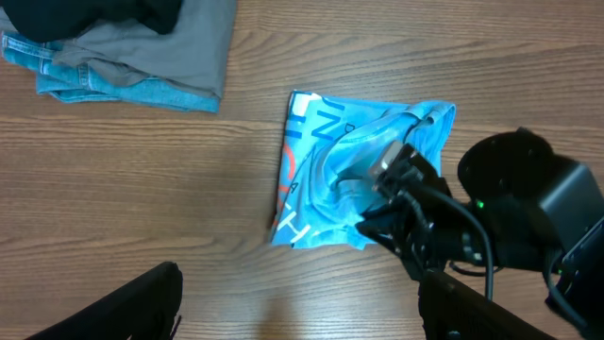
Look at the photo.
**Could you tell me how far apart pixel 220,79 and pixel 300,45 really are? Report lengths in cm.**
12.3 cm

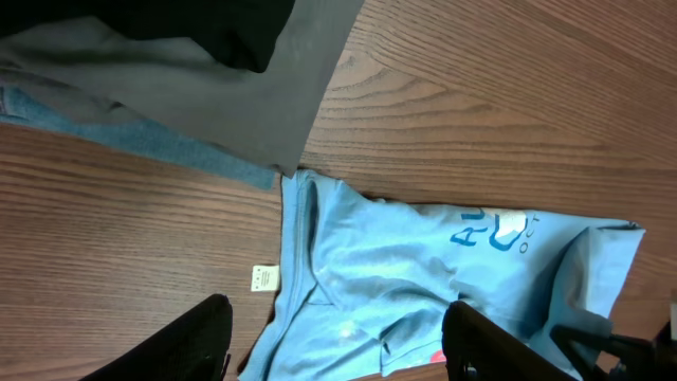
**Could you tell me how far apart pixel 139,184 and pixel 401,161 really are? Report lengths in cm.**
21.1 cm

